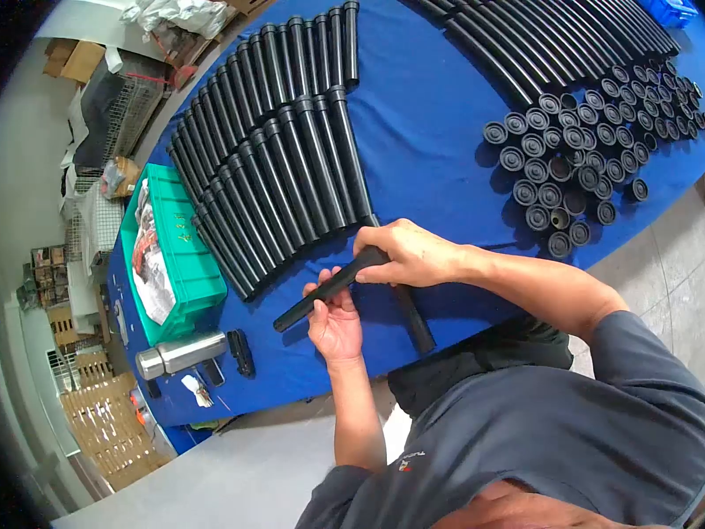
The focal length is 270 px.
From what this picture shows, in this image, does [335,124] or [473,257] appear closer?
[473,257]

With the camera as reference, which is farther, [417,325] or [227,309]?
[227,309]

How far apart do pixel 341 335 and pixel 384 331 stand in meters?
0.067

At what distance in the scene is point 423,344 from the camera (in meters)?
0.387

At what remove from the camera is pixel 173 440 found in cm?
96.9

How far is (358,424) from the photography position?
1.258 ft

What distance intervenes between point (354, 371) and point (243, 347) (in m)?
0.291

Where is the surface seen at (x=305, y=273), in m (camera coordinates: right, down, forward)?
(-0.083, 0.017, 0.477)

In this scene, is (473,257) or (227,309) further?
(227,309)

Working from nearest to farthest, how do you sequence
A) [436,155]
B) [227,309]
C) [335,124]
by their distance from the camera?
1. [436,155]
2. [335,124]
3. [227,309]

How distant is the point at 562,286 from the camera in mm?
240

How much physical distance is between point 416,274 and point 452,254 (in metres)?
0.048

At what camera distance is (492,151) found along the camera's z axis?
33.3 centimetres

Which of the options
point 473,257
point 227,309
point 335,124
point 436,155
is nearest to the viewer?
point 473,257

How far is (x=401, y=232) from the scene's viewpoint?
0.301 meters

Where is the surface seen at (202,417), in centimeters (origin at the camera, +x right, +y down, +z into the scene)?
(-56.1, 54.8, 75.5)

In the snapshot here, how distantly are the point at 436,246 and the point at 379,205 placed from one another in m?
0.137

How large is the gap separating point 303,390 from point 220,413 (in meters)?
0.408

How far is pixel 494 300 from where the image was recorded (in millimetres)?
341

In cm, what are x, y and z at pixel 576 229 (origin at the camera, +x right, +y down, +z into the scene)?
(29.3, -4.9, 26.2)

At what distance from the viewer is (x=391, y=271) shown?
31.6 centimetres

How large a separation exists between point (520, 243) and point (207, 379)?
82.2 cm

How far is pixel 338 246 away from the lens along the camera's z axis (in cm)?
43.5
